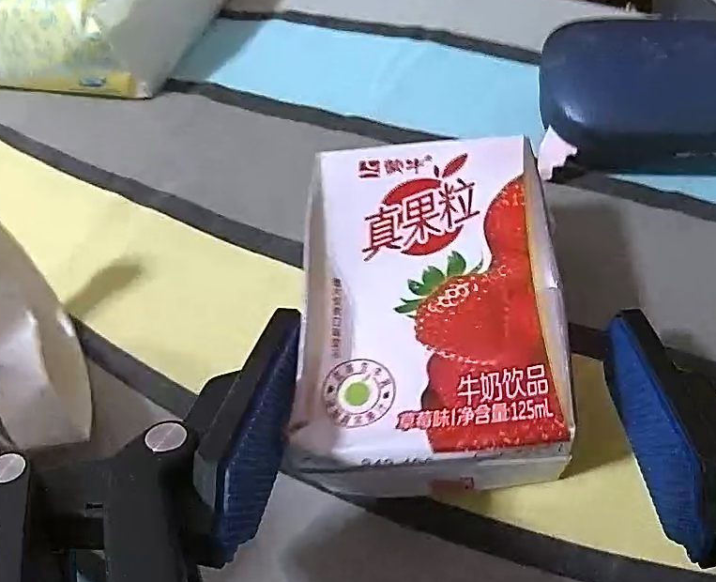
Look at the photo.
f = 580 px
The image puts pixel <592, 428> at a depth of 12.6 centimeters.
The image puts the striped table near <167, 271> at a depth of 17.2 centimeters.
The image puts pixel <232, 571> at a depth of 12.5 centimeters.
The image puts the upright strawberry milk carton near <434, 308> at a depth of 10.9 centimeters.
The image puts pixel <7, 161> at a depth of 22.1 centimeters.
